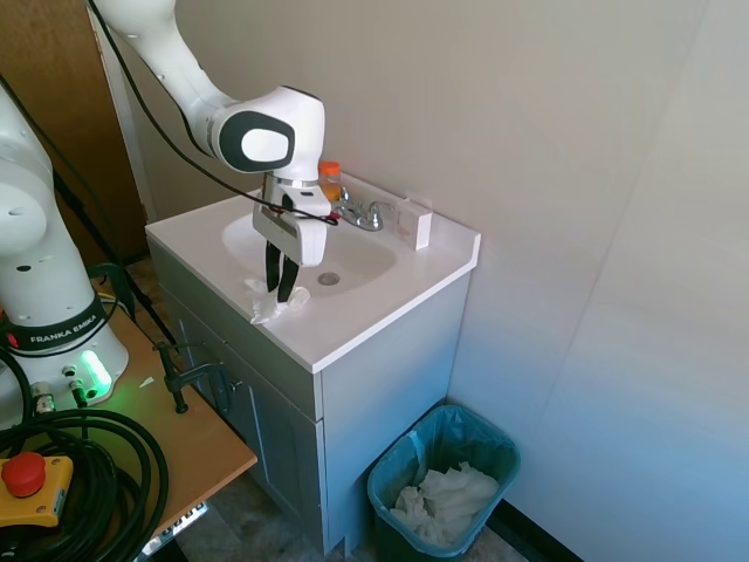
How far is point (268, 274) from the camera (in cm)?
83.5
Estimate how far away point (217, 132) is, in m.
0.64
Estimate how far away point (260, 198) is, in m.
0.82
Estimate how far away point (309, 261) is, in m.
0.72
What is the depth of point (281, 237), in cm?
76.5
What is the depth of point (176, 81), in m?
0.66
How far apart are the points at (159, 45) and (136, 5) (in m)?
0.11
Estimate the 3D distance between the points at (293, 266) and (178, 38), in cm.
36.5
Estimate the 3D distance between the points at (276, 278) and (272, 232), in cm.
9.7
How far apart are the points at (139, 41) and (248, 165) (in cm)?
19.5
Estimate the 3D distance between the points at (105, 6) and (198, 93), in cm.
18.7
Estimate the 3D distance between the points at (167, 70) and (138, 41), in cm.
6.5
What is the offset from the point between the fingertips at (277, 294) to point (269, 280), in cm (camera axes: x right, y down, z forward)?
-1.6, -2.5, 0.6
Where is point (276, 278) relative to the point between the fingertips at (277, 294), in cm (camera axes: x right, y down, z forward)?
-0.5, -3.0, 1.3
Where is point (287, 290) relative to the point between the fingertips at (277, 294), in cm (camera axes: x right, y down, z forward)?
2.4, -0.7, -3.5
